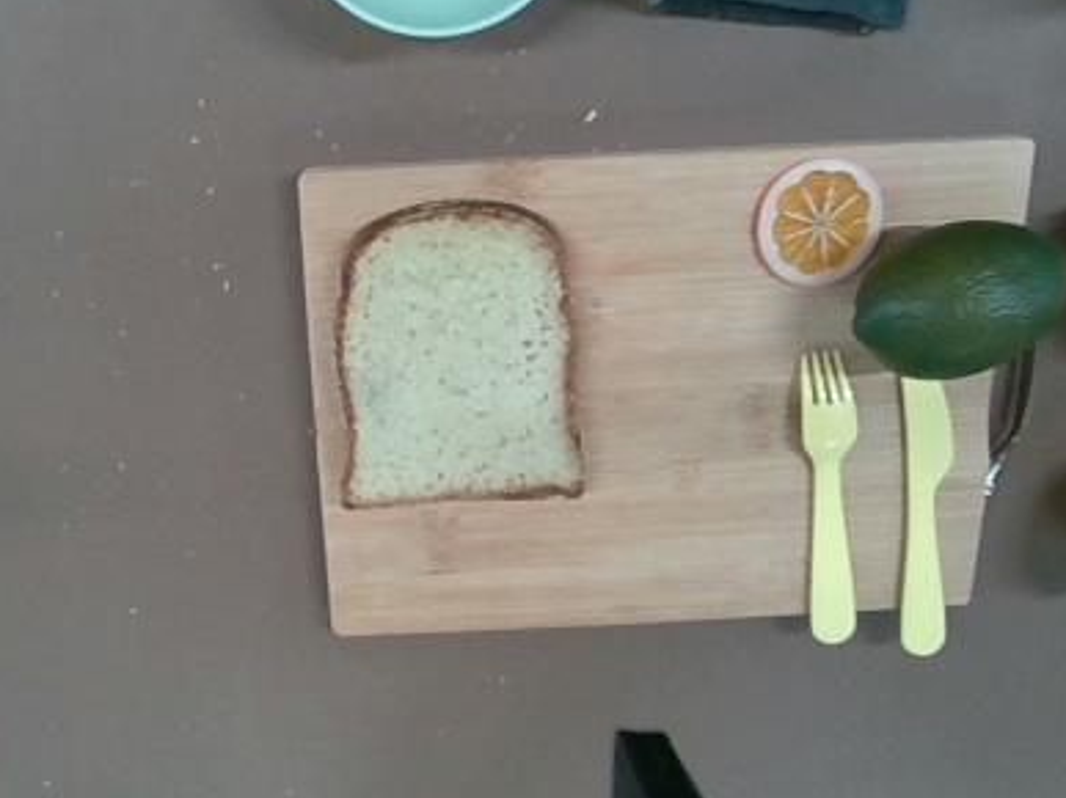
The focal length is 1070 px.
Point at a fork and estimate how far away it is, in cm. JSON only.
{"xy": [827, 397], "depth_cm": 49.8}
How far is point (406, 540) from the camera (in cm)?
53.4
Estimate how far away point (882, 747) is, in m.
0.59
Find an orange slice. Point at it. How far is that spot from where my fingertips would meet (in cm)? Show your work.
Where the fingertips would meet: pixel (308, 755), depth ~ 16.4 cm
Orange slice: pixel (822, 213), depth ~ 47.5 cm
Ahead = object depth - fingertip depth = 47.5 - 16.4 = 31.1 cm
Right of the fingertips ~ 20.9 cm
Down from the fingertips ~ -12.9 cm
Straight-line distance = sqrt(ahead**2 + right**2 + down**2) = sqrt(31.1**2 + 20.9**2 + (-12.9)**2) = 39.6 cm
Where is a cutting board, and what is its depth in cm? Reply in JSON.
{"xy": [687, 526], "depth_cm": 53.0}
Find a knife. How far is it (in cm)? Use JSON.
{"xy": [926, 403], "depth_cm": 50.4}
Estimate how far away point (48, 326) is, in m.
0.51
